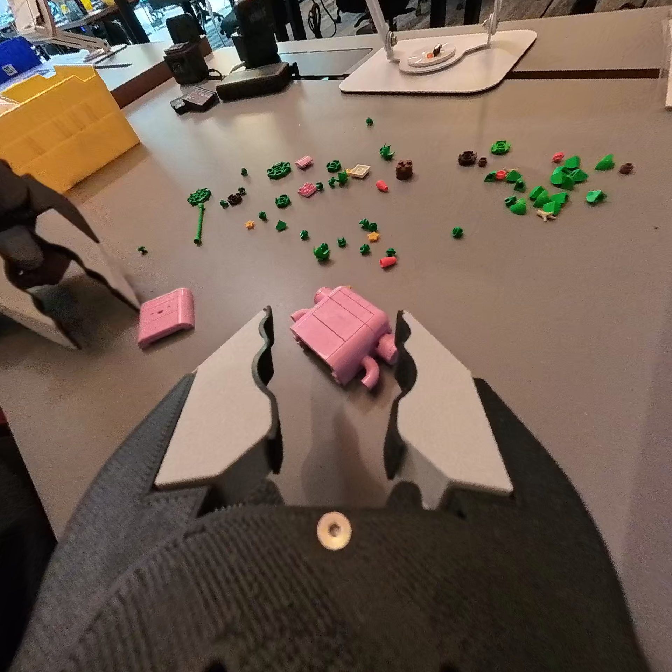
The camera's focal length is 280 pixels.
Less than 0.07 m between the lens and the point at (555,434)?
A) Yes B) No
Answer:
B
How much distance lies between the point at (325,51) and the point at (669,493), point to point?
A) 1.097 m B) 0.745 m
Answer:
B
camera-to-point at (325,51) minus camera-to-point at (669,493)?
A) 0.410 m B) 0.284 m C) 0.850 m D) 0.590 m
Answer:
A
What's the range from the camera to the point at (298,65)?
A) 0.527 m B) 0.915 m
Answer:
A
